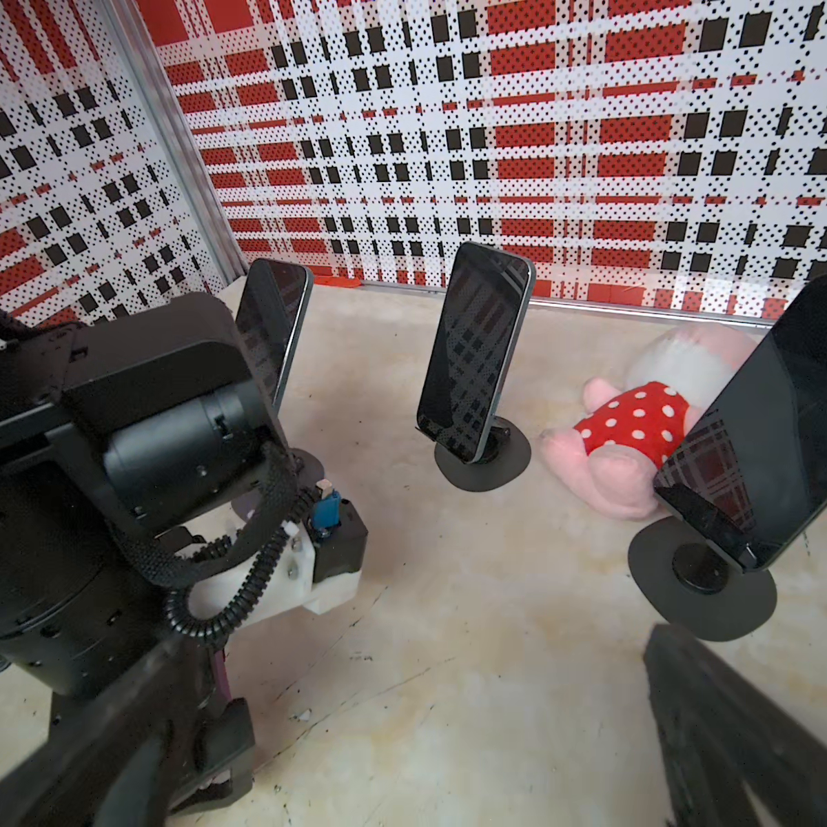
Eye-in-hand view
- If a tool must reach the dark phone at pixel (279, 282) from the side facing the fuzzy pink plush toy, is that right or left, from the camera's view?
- Right
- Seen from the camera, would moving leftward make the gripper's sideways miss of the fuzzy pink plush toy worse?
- Yes
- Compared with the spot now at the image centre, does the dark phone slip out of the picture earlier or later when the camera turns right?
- Earlier
